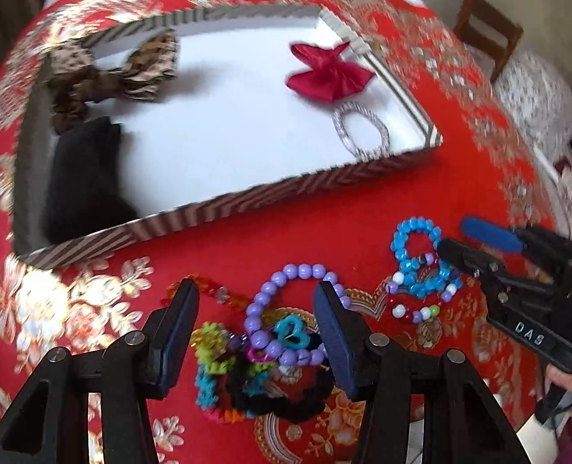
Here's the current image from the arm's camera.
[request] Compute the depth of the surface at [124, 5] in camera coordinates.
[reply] around 8.3 inches
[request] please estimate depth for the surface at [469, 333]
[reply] around 7.5 inches
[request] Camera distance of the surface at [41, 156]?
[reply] around 5.7 inches
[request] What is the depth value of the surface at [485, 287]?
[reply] around 5.4 inches
